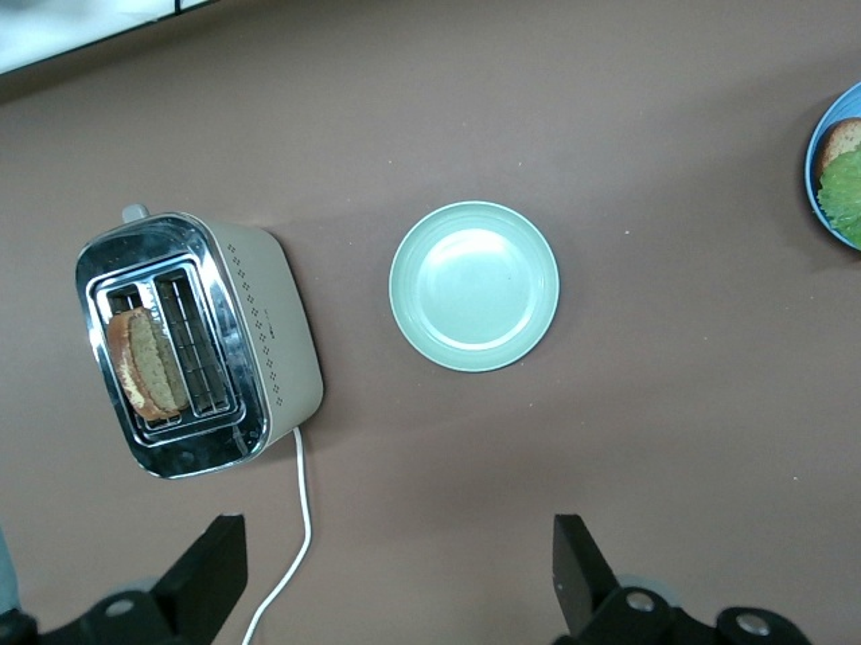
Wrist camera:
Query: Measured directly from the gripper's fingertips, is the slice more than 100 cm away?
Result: no
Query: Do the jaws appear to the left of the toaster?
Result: no
